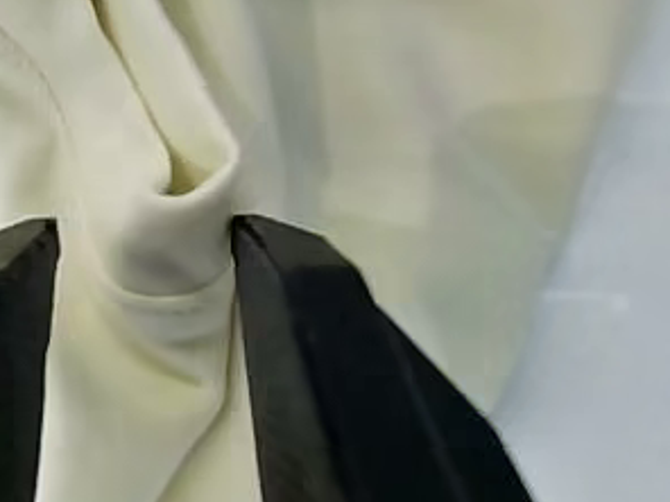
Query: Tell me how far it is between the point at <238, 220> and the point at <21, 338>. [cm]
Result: 3.0 cm
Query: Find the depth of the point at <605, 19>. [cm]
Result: 16.4 cm
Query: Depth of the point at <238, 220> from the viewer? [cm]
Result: 8.6 cm
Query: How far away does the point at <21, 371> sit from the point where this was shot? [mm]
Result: 72 mm
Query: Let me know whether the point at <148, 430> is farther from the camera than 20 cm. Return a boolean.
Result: False
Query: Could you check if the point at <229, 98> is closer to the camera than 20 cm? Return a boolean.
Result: True
